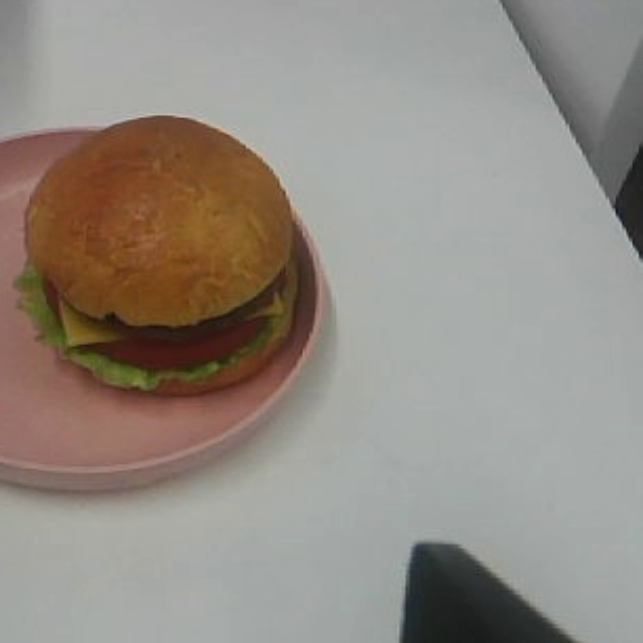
Side to side, the width of the burger located at column 160, row 276 is about 11.6cm.
